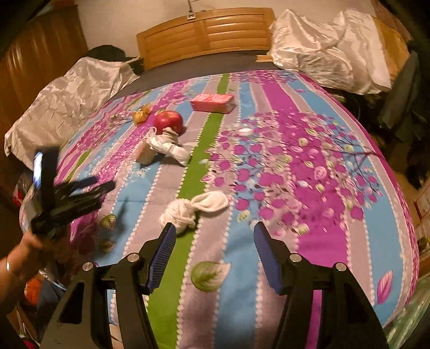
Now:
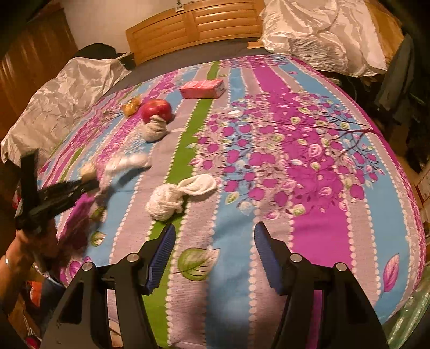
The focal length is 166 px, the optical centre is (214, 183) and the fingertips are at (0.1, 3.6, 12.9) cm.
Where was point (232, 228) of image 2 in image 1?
[243, 244]
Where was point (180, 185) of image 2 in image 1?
[194, 200]
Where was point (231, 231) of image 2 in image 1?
[241, 247]
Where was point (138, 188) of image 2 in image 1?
[150, 200]
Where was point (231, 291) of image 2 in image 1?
[240, 302]
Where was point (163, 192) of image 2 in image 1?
[178, 207]
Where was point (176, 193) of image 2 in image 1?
[190, 208]
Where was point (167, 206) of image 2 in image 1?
[181, 221]
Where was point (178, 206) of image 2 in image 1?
[191, 221]
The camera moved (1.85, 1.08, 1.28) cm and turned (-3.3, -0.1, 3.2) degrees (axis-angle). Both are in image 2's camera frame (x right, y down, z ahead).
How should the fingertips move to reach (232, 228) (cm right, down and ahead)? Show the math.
Same point in image 1: (243, 244)
Lens distortion: small
Corrected for the turn = (243, 244) rotated by (3.3, 0.1, -3.2) degrees = (246, 232)
Parallax in x = 246 - 232 = 14 px
Pixels from centre = 246 - 214 = 32 px
Depth = (focal length · move right - pixels from centre · move ahead) / parallax = (166 · 1.85 - 32 · 1.28) / 14 = (307.1 - 40.96) / 14 = 266.14 / 14 = 19.0 cm
Right of the camera ≈ 2.1 cm
Down from the camera ≈ 5.3 cm
Offset = (right, down, depth) - fingertips = (2.1, 5.3, 19.0) - (0.1, 3.6, 12.9) = (2.0, 1.7, 6.1) cm
Is that point where the fingertips would close? no
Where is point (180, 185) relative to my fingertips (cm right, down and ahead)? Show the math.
Same point in image 1: (194, 200)
Lens distortion: small
Corrected for the turn = (194, 200) rotated by (3.3, 0.1, -3.2) degrees = (195, 191)
Parallax in x = 195 - 180 = 15 px
Pixels from centre = 195 - 214 = -19 px
Depth = (focal length · move right - pixels from centre · move ahead) / parallax = (166 · 1.85 - (-19) · 1.28) / 15 = (307.1 - (-24.32)) / 15 = 331.42 / 15 = 22.1 cm
Right of the camera = (x - centre x) · depth / focal length = (180 - 214) · 22.1 / 166 = -4.5 cm
Down from the camera = (y - centre y) · depth / focal length = (185 - 183) · 22.1 / 166 = 0.3 cm
Offset = (right, down, depth) - fingertips = (-4.5, 0.3, 22.1) - (0.1, 3.6, 12.9) = (-4.6, -3.3, 9.2) cm
Is that point where the fingertips would close? no
